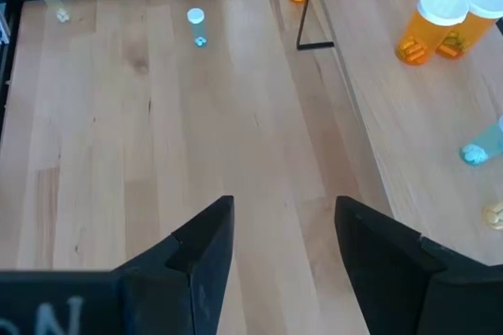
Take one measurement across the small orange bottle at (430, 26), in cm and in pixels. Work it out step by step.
Physical size: about 3.9 cm
Edge pixels: (412, 18), (447, 35)
Apparent size = sqrt((447 - 412)^2 + (35 - 18)^2) = 39 px
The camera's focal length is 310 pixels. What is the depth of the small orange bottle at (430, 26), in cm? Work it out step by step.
Depth = focal length * physical size / apparent size = 310 * 3.9 / 39 = 31.0 cm
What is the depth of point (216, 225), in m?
0.084
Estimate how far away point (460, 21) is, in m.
0.296
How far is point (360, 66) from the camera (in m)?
0.342
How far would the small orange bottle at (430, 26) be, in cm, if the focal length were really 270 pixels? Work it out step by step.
Depth = focal length * physical size / apparent size = 270 * 3.9 / 39 = 27.0 cm
